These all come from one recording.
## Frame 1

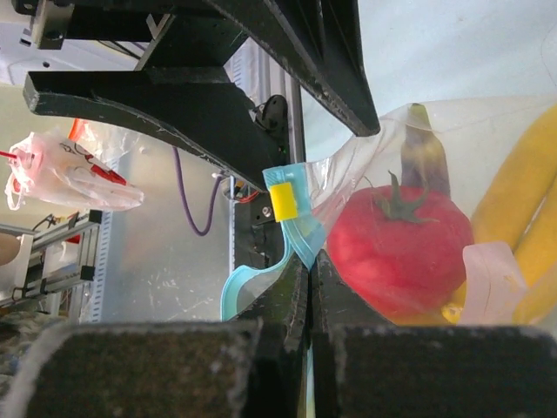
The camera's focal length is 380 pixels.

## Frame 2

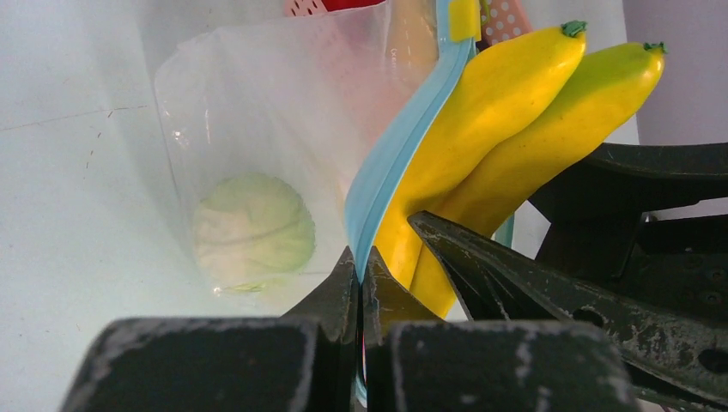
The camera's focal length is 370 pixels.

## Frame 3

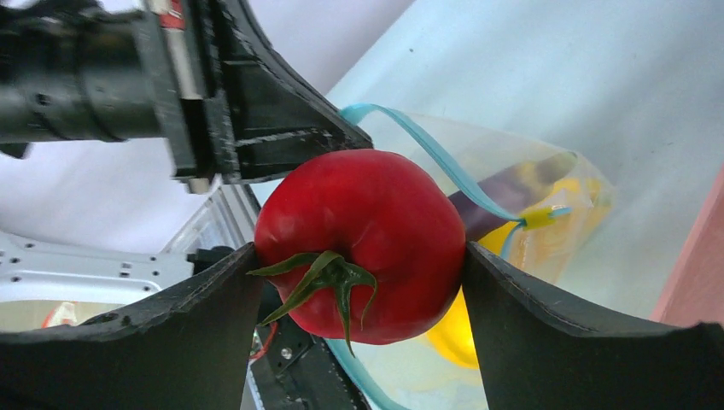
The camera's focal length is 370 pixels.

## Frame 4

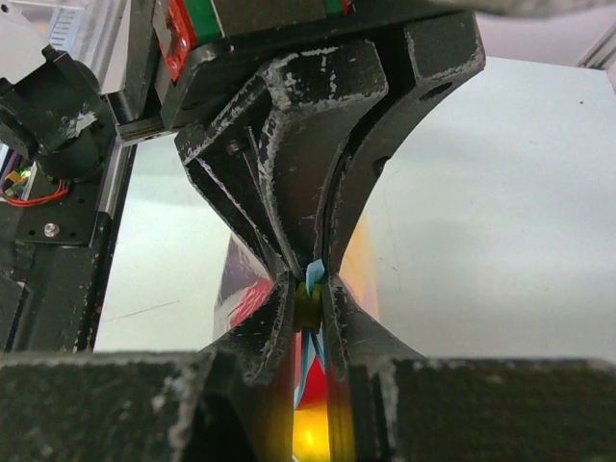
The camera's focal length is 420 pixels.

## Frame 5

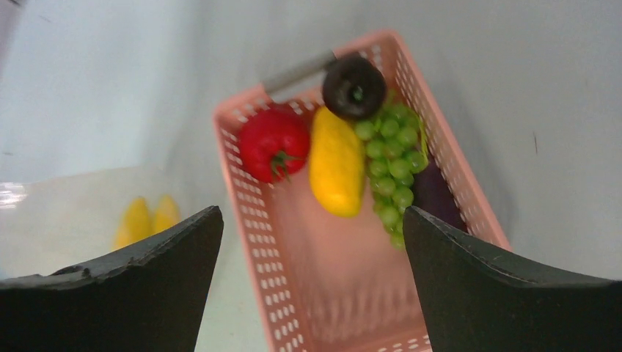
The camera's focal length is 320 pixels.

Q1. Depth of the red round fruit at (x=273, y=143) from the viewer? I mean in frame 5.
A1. around 32.5 cm

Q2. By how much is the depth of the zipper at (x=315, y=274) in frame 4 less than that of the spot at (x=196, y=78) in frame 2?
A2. 20.2 cm

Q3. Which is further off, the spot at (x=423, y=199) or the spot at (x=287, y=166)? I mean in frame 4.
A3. the spot at (x=423, y=199)

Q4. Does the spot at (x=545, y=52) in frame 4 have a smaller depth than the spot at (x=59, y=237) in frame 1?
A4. yes

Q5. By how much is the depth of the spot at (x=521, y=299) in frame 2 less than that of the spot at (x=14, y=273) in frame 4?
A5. 26.1 cm

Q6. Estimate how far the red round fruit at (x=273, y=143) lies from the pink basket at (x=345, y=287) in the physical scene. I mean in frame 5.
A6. around 16.9 cm

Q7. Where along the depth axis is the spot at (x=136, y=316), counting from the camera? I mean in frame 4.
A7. around 41.2 cm

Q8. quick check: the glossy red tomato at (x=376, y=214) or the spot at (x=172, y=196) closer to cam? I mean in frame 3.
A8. the glossy red tomato at (x=376, y=214)

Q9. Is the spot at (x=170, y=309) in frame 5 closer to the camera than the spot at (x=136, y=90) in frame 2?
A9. yes

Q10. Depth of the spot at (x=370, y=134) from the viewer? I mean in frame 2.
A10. around 40.7 cm

